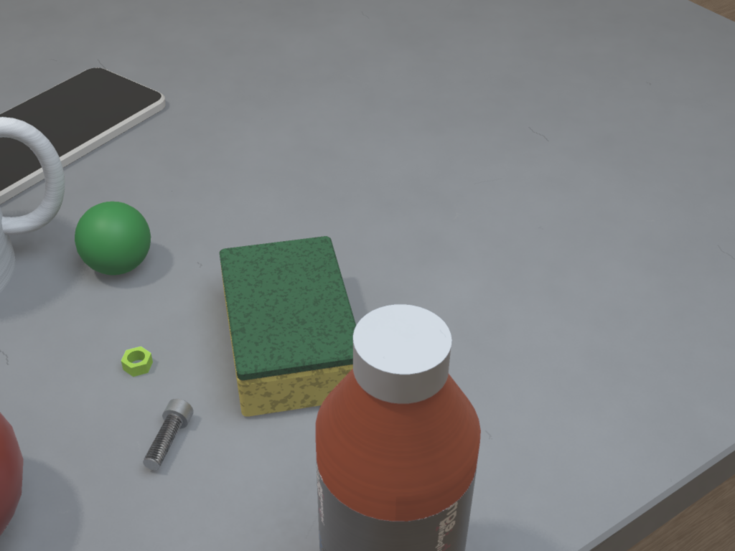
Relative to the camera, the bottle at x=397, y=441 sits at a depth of 288 millimeters.
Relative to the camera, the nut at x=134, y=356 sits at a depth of 463 millimeters.
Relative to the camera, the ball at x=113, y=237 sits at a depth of 487 millimeters.
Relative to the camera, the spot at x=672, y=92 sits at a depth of 670 millimeters.
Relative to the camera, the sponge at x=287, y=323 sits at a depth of 441 millimeters.
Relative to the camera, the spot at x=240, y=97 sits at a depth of 658 millimeters.
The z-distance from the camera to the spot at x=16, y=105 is 646 millimeters.
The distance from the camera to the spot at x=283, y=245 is 484 millimeters.
